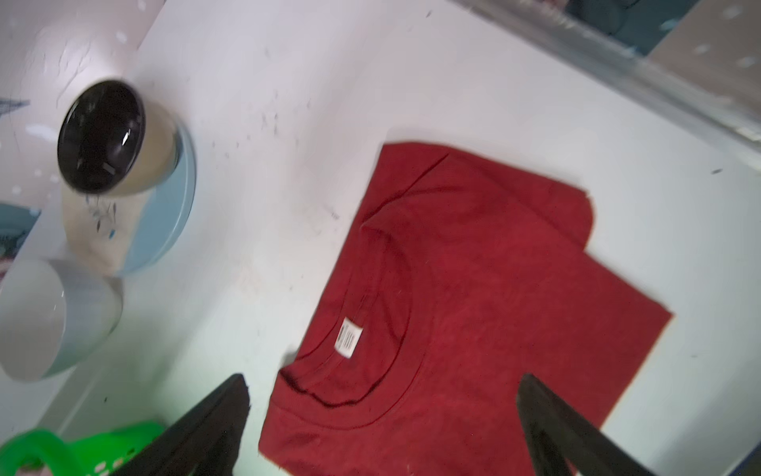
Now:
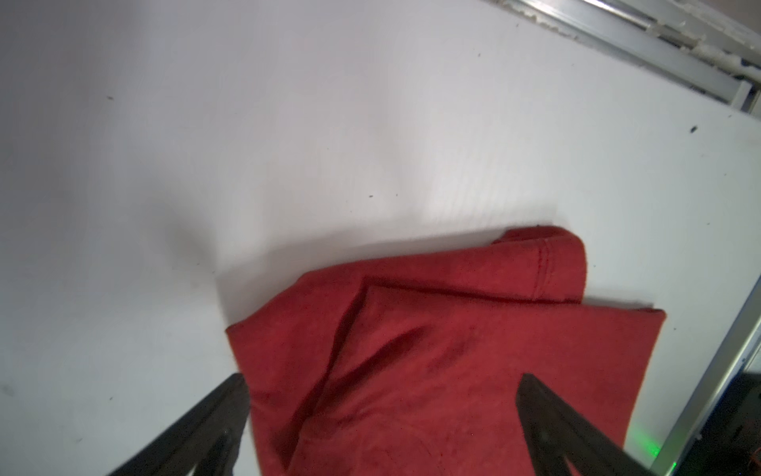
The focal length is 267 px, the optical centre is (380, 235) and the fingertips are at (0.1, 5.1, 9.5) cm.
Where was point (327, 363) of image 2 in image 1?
[411, 183]
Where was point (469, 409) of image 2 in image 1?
[472, 273]
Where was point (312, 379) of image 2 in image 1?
[401, 187]
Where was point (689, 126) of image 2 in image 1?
[711, 169]
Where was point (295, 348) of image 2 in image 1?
[402, 169]
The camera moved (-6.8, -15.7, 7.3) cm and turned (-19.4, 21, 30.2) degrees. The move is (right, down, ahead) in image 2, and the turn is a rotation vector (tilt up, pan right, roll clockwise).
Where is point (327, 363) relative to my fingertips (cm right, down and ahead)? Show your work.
Same point in image 1: (411, 183)
Lens distortion: small
Corrected for the turn = (411, 183) rotated by (19.4, -21, -30.2) degrees = (248, 94)
Parallax in y = 94 - 363 = -269 px
Pixels from centre = 94 - 235 = -141 px
Depth = (focal length * move down - pixels from centre * move ahead) / parallax = (267 * (-15.7) - (-141) * 7.3) / (-269) = (-4191.9 - (-1029.3)) / (-269) = -3162.6 / (-269) = 11.8 cm
Right of the camera: about -2.4 cm
Down from the camera: about 5.3 cm
From the fingertips = (right, down, depth) - fingertips = (-2.4, 5.3, 11.8) - (0.1, 5.1, 9.5) = (-2.5, 0.2, 2.3) cm
Would closing now pinch that exact spot? no
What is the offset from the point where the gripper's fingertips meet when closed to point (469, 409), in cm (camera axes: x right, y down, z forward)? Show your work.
Same point in image 1: (472, 273)
Lens distortion: small
Corrected for the turn = (472, 273) rotated by (19.4, -21, -30.2) degrees = (358, 160)
Parallax in y = 160 - 409 = -249 px
Pixels from centre = 160 - 235 = -75 px
Depth = (focal length * move down - pixels from centre * move ahead) / parallax = (267 * (-15.7) - (-75) * 7.3) / (-249) = (-4191.9 - (-547.5)) / (-249) = -3644.4 / (-249) = 14.6 cm
Right of the camera: about 4.9 cm
Down from the camera: about 8.9 cm
From the fingertips = (right, down, depth) - fingertips = (4.9, 8.9, 14.6) - (0.1, 5.1, 9.5) = (4.8, 3.8, 5.1) cm
Would closing now pinch that exact spot? no
